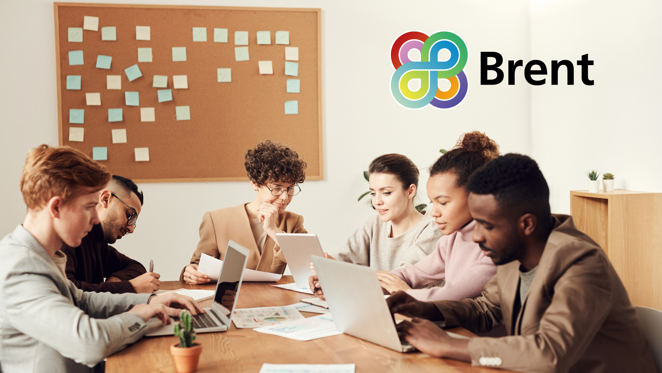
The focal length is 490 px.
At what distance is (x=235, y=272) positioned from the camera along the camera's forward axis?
142 cm

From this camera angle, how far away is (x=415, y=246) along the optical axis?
2.07m

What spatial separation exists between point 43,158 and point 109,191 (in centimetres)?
89

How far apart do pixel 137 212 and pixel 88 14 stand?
6.69 feet

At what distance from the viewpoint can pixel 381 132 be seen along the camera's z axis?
383 centimetres

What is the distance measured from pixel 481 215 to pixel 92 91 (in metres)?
3.19

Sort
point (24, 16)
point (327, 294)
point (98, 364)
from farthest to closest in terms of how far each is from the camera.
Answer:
point (24, 16), point (98, 364), point (327, 294)

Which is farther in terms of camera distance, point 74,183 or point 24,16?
point 24,16

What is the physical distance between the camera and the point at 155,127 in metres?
3.55

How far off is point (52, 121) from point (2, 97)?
1.18ft

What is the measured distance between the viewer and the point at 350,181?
379 centimetres

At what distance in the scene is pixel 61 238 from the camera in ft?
4.05

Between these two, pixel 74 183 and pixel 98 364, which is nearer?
pixel 74 183

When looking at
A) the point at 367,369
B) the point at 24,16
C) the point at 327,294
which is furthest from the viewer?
the point at 24,16

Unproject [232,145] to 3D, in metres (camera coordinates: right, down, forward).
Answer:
(-0.74, -0.30, 3.64)

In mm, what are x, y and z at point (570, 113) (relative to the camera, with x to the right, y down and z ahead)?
(1739, -530, 3551)

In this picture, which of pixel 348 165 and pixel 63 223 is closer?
pixel 63 223

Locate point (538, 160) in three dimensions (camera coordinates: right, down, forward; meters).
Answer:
(1.68, -0.21, 3.97)

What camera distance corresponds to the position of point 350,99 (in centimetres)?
378

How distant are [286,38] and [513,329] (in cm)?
294

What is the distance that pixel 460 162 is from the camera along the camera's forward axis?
1637 millimetres

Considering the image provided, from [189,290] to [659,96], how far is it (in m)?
2.72

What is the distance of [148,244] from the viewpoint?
11.8 ft
